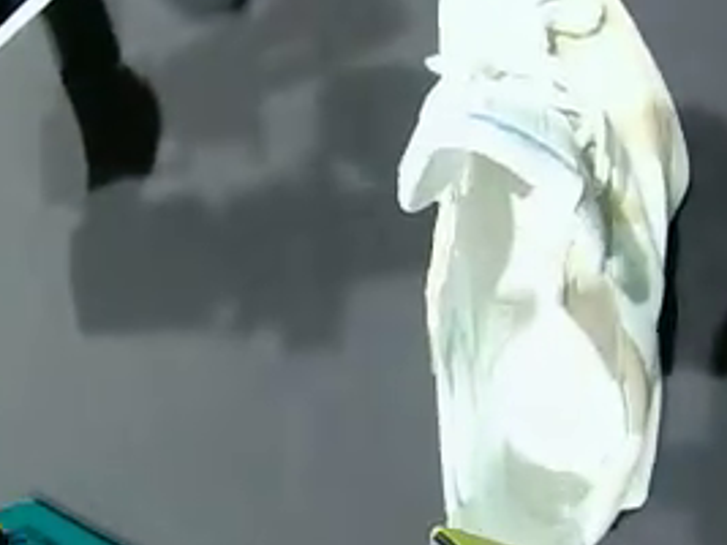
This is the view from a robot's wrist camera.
Need to know if the point at (499,475) is further from the camera than the point at (701,170).
No
The point at (107,64) is it farther from camera than the point at (682,516)?
Yes
the point at (608,137) further than 130 mm from cam
Yes
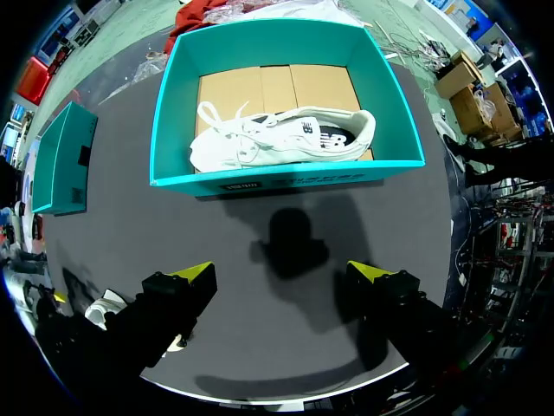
Need to know if the point at (370,126) is further from the camera than the point at (423,270).
No
the point at (323,265) further than 200 mm from cam
Yes
